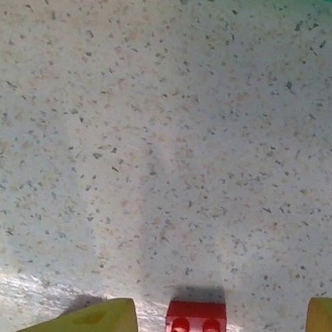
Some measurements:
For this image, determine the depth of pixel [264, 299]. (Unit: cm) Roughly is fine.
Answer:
21 cm.
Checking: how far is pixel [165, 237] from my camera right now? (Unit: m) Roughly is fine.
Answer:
0.22 m.
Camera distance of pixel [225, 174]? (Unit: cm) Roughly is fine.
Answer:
21 cm.
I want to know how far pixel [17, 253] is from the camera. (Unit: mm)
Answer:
229 mm.
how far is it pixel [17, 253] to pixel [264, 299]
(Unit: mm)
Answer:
140 mm.
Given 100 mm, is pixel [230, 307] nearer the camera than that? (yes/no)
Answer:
No.
